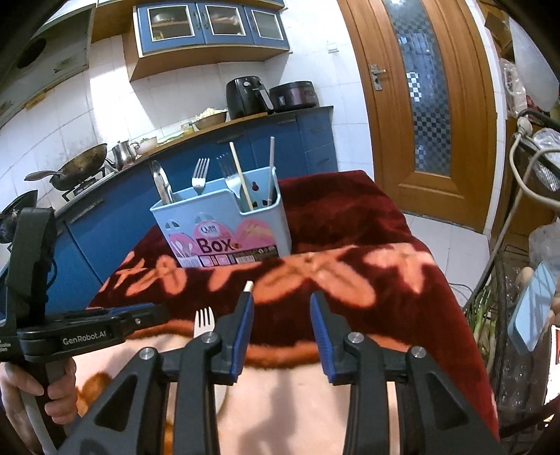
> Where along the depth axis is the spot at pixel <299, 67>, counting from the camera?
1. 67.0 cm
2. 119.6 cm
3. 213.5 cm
2. 119.6 cm
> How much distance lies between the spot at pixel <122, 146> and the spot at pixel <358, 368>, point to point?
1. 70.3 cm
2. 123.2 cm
2. 123.2 cm
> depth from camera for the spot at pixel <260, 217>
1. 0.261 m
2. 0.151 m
1. 0.261 m
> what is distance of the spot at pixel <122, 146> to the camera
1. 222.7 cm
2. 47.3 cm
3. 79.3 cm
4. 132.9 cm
3. 79.3 cm
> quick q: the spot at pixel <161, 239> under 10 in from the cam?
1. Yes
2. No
2. No
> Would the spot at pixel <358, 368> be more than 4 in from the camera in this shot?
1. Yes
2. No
2. No
